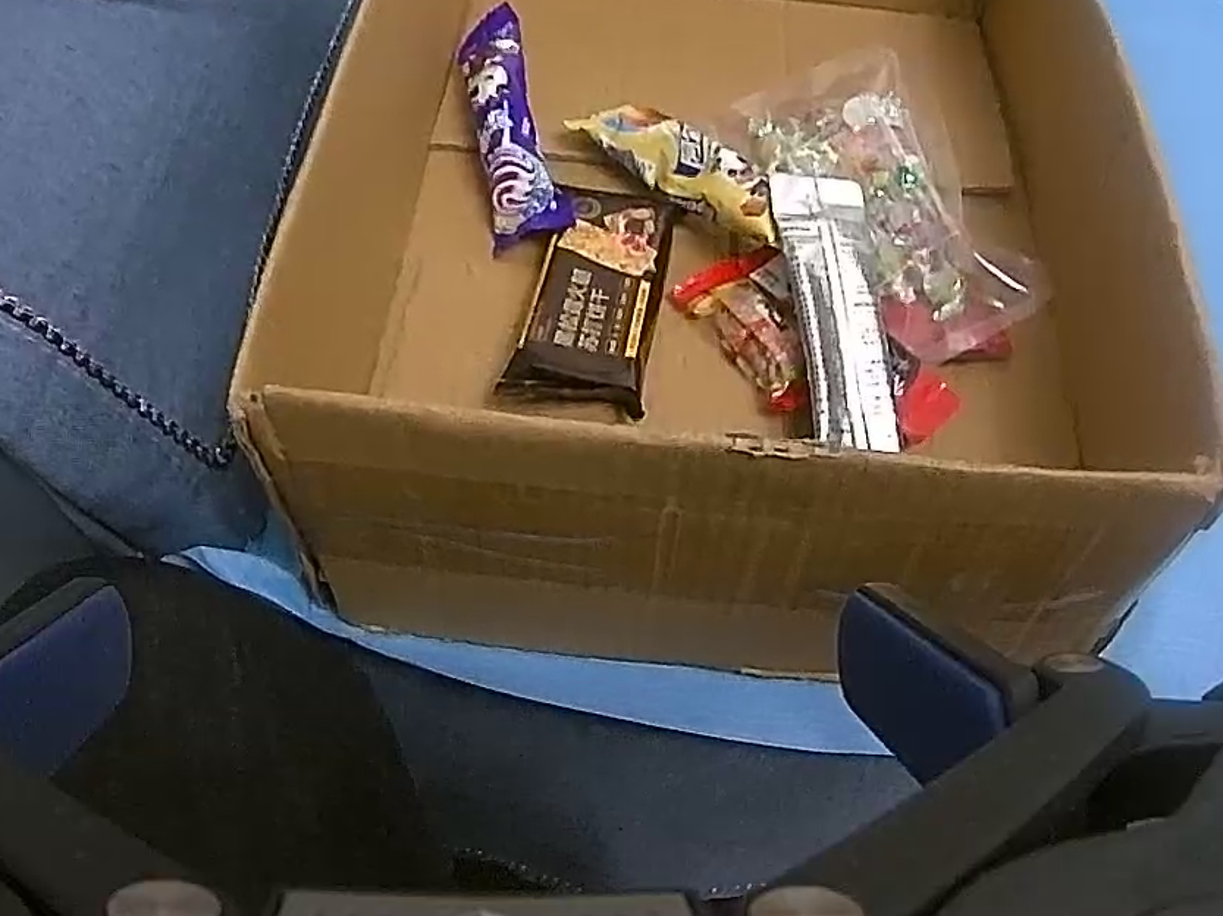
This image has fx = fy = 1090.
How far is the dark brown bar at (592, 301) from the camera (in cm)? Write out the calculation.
Real size ≈ 4.5 cm
Opposite edges: (536, 290), (655, 313)
Size in the image = √((655 − 536)² + (313 − 290)²) = 121 px
Distance from the camera = focal length × real size ÷ size in the image = 1090 × 4.5 ÷ 121 = 40.5 cm
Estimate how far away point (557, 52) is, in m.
0.521
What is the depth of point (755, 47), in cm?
51.7
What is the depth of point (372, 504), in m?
0.313
